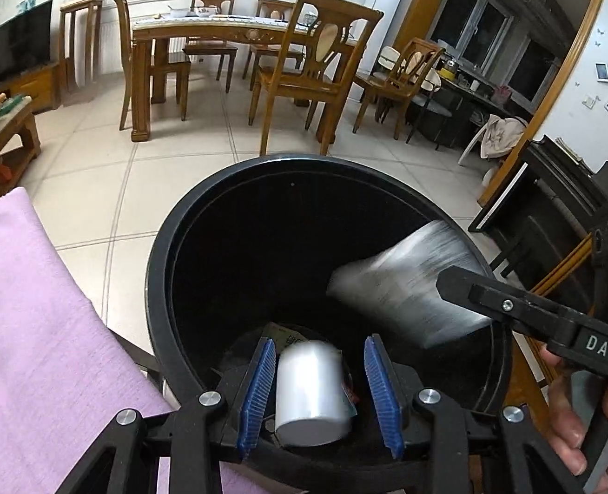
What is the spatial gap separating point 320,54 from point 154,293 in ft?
5.182

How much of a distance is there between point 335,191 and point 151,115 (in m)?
2.197

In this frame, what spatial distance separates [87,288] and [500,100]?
4.957 m

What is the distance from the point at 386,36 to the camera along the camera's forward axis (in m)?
2.538

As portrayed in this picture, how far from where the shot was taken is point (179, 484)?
0.134 ft

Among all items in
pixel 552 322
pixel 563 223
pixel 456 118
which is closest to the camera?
pixel 552 322

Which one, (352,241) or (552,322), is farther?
(352,241)

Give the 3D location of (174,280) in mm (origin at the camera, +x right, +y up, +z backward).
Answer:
(-80, -19, -163)

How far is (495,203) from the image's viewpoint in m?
1.599

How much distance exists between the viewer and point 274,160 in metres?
0.254

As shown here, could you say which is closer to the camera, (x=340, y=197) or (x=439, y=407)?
(x=439, y=407)

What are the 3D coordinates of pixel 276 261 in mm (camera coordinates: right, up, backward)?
(-29, -15, -300)

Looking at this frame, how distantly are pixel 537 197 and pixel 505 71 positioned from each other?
3695 millimetres

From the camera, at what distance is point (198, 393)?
0.107 meters

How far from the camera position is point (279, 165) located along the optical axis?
258 mm

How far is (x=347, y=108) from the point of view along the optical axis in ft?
8.841

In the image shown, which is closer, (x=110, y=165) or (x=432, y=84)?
(x=110, y=165)

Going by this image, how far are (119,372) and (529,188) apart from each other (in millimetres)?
2050

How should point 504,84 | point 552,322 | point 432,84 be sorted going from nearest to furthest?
1. point 552,322
2. point 432,84
3. point 504,84

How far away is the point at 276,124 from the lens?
205.5 centimetres

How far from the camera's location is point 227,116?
1988 millimetres

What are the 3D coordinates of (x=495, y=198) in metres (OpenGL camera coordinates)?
(1.254, 0.354, -1.573)

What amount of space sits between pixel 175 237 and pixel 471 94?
3.204 meters
